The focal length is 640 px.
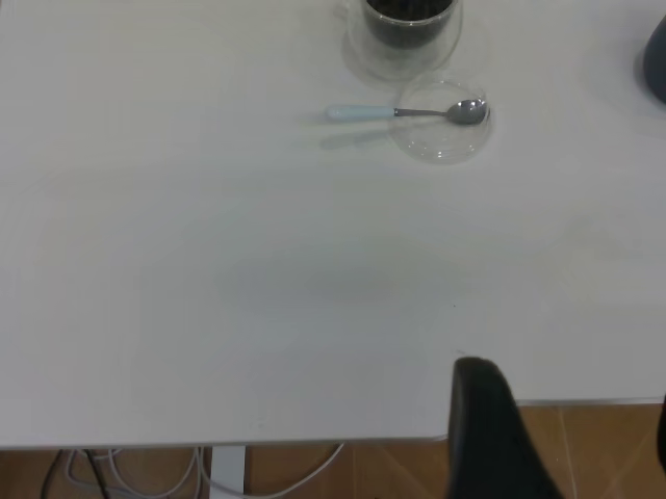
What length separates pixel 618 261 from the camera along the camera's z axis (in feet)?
1.664

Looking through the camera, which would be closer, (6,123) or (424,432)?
(424,432)

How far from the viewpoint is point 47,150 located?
55.5 cm

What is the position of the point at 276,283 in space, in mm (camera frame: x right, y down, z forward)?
(-51, 21, 504)

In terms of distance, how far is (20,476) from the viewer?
1.500m

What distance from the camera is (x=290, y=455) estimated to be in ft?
4.708

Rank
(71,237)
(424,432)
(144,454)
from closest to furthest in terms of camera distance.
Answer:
(424,432)
(71,237)
(144,454)

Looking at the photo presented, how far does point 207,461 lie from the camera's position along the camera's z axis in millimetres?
1473

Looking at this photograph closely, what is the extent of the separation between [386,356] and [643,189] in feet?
0.842

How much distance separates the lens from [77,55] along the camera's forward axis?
597mm

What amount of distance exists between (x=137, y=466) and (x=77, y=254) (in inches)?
43.58

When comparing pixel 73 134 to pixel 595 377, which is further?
pixel 73 134

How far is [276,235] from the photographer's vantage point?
521 millimetres

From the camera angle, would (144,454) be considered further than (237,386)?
Yes

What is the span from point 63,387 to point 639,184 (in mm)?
479

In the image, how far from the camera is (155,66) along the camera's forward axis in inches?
23.30

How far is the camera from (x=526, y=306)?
49.4 cm

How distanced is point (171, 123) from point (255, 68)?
0.094 m

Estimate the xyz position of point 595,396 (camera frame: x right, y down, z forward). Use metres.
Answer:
(0.185, 0.102, 0.466)

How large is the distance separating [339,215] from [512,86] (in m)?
0.200

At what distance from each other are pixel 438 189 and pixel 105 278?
0.917 feet

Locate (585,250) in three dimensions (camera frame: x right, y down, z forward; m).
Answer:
(0.195, -0.005, 0.511)

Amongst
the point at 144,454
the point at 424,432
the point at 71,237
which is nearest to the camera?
the point at 424,432
